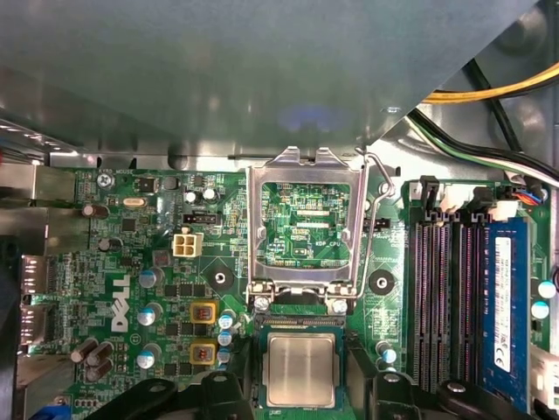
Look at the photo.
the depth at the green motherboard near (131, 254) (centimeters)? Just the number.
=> 16.1
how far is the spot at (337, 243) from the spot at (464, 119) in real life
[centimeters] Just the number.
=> 9.2
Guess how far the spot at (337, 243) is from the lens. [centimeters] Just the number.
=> 16.2
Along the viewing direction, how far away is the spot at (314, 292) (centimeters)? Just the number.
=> 15.7
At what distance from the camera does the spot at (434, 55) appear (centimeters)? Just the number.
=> 6.5
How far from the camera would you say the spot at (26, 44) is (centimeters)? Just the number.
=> 6.6
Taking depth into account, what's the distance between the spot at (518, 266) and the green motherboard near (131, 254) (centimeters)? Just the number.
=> 16.5
